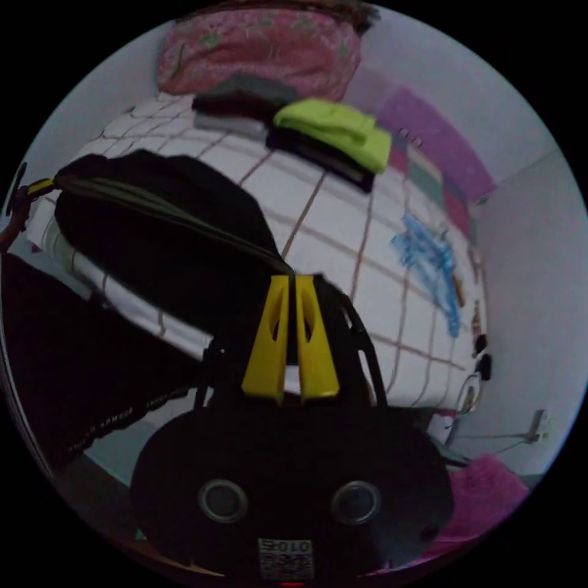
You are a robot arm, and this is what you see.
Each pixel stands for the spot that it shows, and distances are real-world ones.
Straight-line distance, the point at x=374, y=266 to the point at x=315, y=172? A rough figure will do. Roughly 374 mm
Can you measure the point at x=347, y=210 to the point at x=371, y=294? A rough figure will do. Roughly 273 mm
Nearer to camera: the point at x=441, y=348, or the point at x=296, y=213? The point at x=296, y=213
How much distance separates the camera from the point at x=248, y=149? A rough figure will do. Roughly 433 mm
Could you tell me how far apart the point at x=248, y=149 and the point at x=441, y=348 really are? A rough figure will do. Roughly 1002 mm
